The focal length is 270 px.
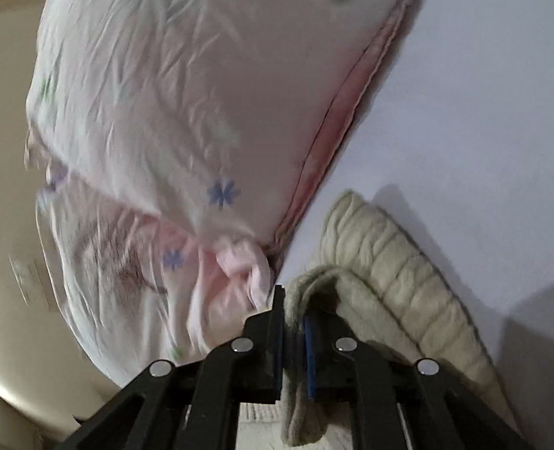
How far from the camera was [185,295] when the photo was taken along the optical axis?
254mm

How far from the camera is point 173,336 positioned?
262 millimetres

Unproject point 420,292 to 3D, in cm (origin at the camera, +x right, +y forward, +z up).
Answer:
(5.3, 8.5, -2.5)

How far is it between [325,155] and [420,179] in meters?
0.087

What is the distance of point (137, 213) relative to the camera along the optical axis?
25.0 centimetres

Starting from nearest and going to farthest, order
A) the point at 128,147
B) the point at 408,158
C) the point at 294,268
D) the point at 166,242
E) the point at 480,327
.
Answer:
the point at 480,327 → the point at 408,158 → the point at 128,147 → the point at 294,268 → the point at 166,242

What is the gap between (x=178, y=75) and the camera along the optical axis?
0.127m

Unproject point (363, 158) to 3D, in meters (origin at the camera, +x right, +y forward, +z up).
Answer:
(0.052, 0.149, 0.041)

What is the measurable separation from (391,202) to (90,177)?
0.233 m

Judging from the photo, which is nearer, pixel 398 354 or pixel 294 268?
pixel 398 354

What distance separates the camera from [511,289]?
61 millimetres

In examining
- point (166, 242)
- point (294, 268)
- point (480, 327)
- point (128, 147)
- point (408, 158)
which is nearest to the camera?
point (480, 327)

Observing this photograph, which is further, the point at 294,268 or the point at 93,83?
the point at 294,268

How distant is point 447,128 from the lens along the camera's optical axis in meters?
0.096

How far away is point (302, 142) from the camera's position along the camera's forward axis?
174mm

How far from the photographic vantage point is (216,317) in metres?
0.252

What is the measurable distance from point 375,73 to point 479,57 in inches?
3.09

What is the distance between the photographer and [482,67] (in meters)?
0.077

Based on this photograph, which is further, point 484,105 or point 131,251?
point 131,251

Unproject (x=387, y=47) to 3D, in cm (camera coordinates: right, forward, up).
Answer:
(7.1, 13.6, 12.0)

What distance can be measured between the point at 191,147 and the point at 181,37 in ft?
0.231

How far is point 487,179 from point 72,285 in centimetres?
37.3

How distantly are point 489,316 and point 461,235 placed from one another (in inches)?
1.35
